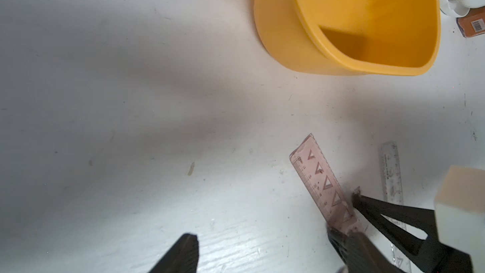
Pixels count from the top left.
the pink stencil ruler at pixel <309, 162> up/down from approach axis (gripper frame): down: 3.6 centimetres
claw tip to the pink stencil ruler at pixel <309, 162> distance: 10.6 centimetres
